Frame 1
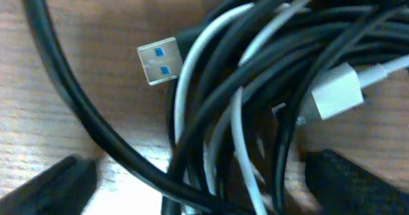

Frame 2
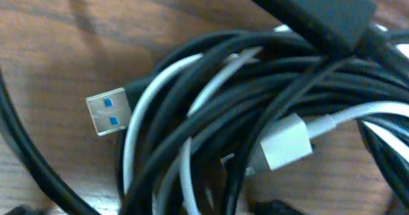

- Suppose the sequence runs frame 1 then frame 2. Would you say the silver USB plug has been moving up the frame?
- No.
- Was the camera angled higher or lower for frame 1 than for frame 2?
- Lower.
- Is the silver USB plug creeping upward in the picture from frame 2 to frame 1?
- Yes.
